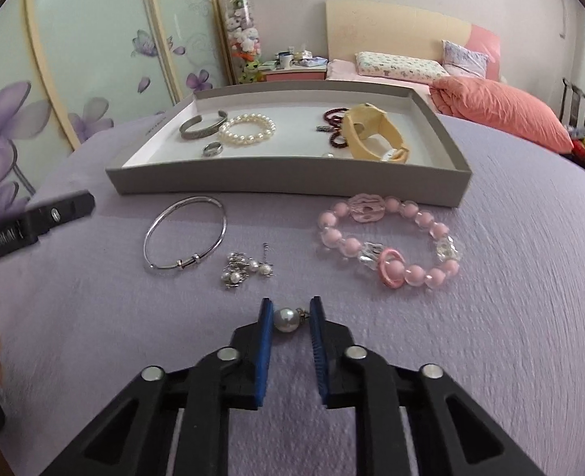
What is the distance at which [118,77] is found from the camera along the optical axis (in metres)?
0.824

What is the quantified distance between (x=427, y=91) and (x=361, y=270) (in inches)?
60.66

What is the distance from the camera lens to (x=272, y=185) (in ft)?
0.599

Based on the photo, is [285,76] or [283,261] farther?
[285,76]

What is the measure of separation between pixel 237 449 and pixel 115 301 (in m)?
0.126

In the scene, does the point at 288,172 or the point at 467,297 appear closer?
the point at 467,297

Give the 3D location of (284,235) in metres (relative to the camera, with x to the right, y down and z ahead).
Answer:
(-0.005, -0.001, 0.164)

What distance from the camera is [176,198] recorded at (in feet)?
0.664

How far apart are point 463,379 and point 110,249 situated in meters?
0.265

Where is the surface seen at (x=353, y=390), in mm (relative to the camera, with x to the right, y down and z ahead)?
(18, 45, 63)

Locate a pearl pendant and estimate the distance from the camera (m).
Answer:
(285, 319), 0.119 m

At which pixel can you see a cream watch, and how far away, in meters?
[373, 132], 0.227 meters

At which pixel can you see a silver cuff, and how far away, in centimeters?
(203, 126), 29.5 centimeters

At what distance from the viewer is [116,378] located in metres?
0.105

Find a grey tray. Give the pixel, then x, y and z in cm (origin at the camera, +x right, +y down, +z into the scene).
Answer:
[292,181], at (0.0, -4.0, 17.6)

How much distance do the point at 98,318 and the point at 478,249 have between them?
0.896 feet

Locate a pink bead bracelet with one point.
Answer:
(390, 243)

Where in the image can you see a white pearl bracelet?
(248,129)

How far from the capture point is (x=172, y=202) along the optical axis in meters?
0.200

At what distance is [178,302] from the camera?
0.138 meters

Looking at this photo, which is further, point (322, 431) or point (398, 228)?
point (398, 228)

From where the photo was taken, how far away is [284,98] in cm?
31.3

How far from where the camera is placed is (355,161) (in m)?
0.153
